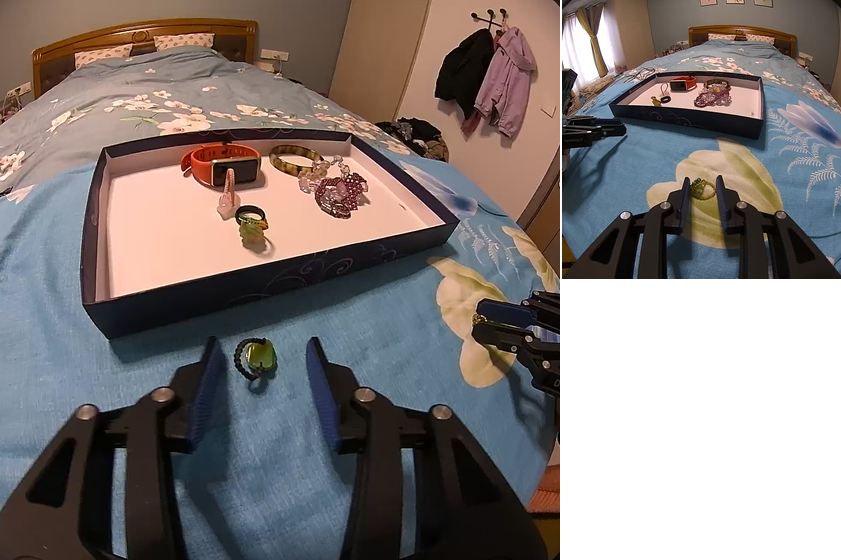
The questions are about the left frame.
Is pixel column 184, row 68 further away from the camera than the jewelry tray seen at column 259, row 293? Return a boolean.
true
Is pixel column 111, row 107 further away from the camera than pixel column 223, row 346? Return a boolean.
true
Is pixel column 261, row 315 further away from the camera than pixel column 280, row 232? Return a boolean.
false
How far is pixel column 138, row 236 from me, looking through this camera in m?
0.163 metres
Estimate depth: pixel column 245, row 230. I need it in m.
0.168 metres
